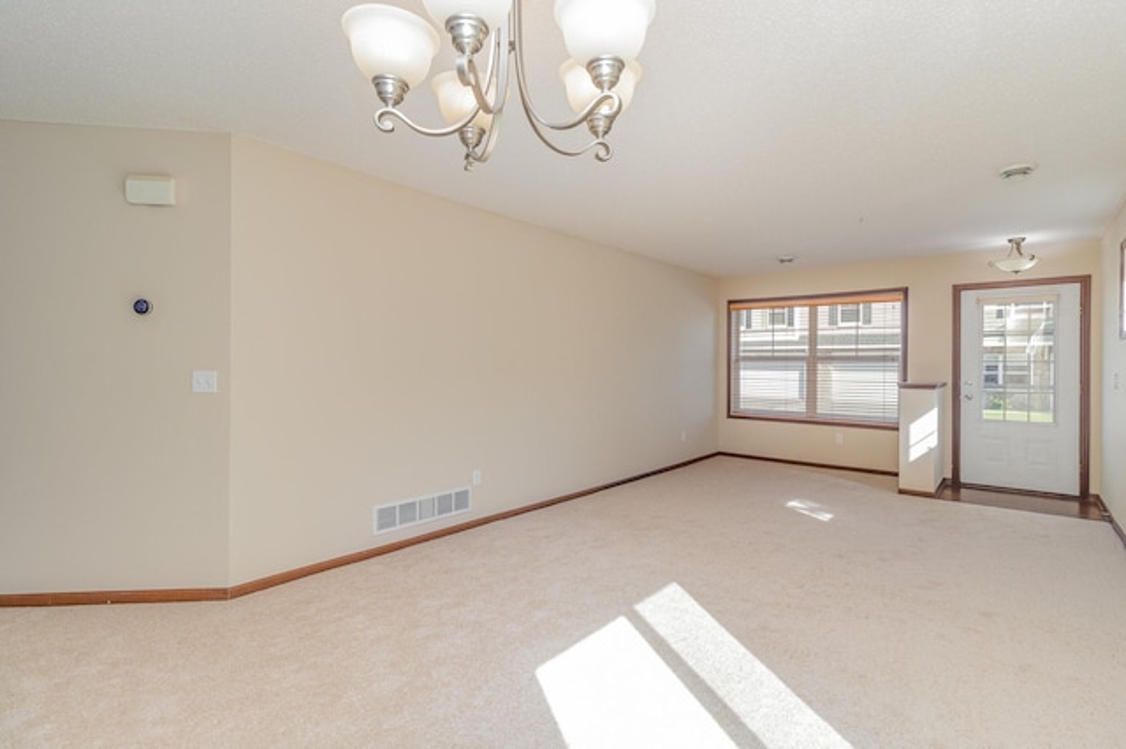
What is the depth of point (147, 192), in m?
2.70
